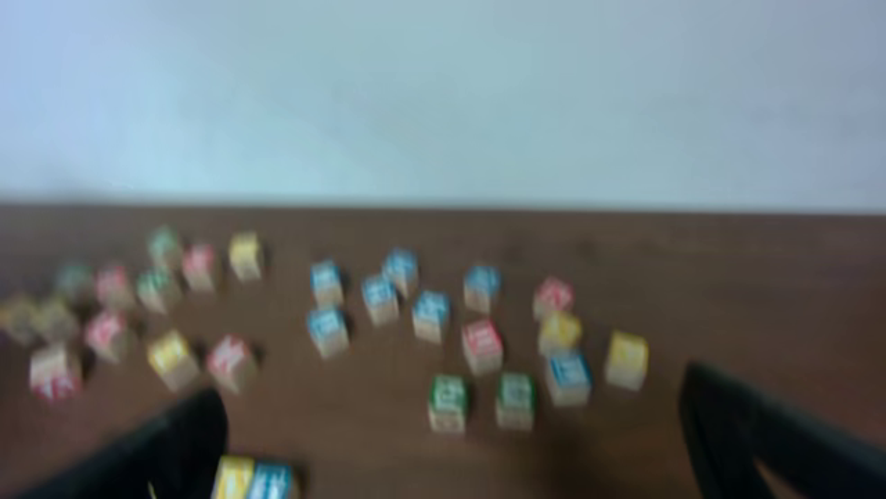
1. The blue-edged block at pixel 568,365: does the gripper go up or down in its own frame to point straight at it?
Move the gripper down.
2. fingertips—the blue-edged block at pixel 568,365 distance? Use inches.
The gap is 13.4 inches.
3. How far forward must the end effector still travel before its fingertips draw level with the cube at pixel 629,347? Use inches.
It's 10.6 inches.
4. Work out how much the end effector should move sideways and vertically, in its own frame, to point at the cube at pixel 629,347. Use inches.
Go 6.9 inches to the right and 7.3 inches down.
